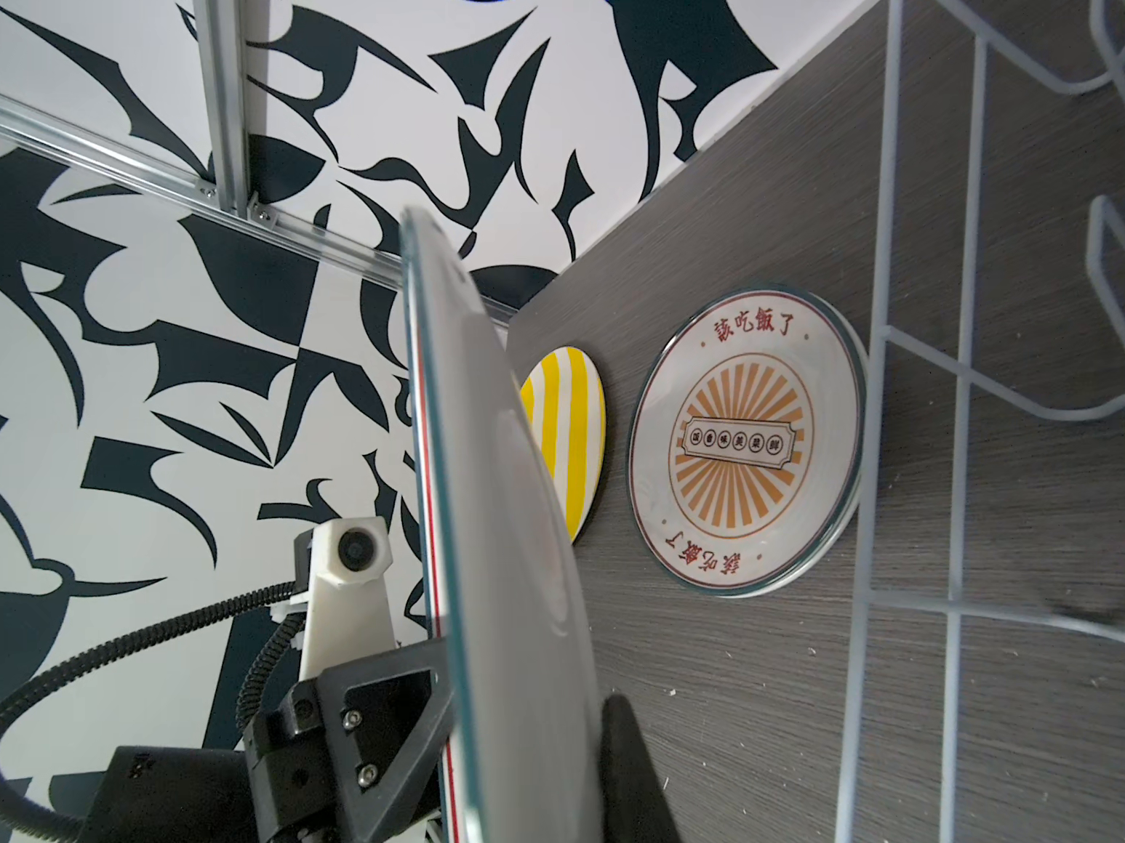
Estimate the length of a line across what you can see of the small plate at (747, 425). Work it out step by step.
True size ≈ 19.9 cm
Edges: (734, 596), (755, 289)
Size in the image = sqrt((755 - 734)^2 + (596 - 289)^2) = 308 px
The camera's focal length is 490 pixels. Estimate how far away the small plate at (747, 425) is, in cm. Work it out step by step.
Depth = focal length * true size / size in the image = 490 * 19.9 / 308 = 31.7 cm
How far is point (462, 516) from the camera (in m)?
0.065
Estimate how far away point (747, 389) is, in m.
0.356
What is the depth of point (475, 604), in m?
0.062
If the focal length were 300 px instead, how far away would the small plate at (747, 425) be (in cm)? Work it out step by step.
Depth = focal length * true size / size in the image = 300 * 19.9 / 308 = 19.4 cm
